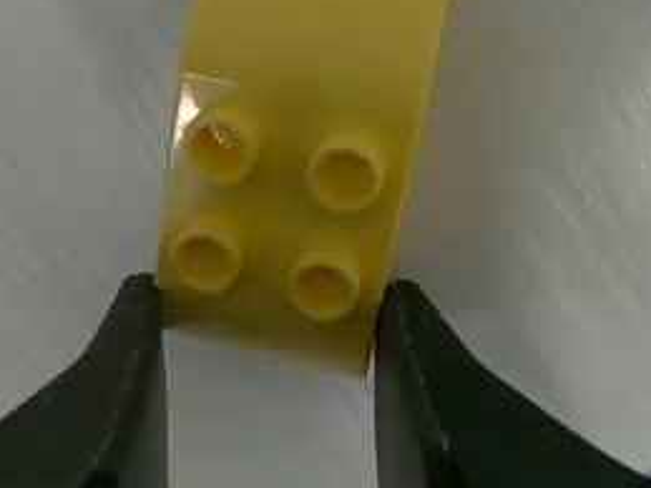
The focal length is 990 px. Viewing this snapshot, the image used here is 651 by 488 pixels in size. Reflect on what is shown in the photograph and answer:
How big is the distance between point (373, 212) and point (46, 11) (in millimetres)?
57

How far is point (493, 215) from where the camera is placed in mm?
142

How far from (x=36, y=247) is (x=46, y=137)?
20 millimetres

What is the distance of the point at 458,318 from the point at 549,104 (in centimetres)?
3.6

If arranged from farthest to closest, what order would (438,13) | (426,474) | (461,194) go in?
(461,194) > (438,13) > (426,474)

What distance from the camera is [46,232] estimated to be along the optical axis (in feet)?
0.516

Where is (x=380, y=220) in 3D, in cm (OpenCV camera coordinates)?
(0.7, -0.3, 12.7)

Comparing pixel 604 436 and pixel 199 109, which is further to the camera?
pixel 604 436

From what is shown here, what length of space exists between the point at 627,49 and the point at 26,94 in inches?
3.42

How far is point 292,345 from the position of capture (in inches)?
5.40

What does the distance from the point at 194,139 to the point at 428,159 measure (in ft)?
0.117

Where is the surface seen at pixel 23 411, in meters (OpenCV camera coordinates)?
(-0.029, 0.016, 0.097)

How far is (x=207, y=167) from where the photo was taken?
0.123m

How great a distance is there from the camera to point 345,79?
0.120 meters

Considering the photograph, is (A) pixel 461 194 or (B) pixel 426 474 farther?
(A) pixel 461 194

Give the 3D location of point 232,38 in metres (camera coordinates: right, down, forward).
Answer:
(-0.011, -0.025, 0.120)

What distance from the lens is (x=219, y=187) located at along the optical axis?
127 millimetres

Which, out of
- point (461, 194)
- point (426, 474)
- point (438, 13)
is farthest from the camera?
point (461, 194)

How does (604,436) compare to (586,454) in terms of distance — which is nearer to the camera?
(586,454)

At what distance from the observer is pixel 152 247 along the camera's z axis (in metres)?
0.155

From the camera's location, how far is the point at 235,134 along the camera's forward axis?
12.3 cm

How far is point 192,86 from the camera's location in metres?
0.123

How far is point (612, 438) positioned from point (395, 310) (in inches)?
1.88
